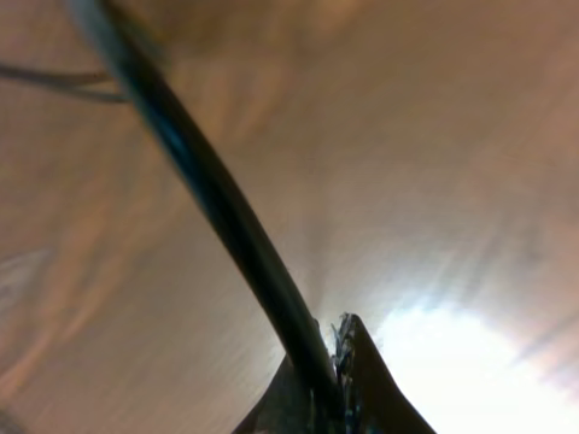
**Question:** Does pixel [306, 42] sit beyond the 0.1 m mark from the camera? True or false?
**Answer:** True

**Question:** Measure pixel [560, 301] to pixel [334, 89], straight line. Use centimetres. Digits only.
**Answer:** 19.1

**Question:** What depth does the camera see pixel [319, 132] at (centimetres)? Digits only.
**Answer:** 21.5

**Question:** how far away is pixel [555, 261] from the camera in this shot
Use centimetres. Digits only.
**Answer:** 22.5

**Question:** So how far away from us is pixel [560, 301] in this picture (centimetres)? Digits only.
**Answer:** 23.1

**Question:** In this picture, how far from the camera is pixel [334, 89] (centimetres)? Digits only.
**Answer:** 21.0

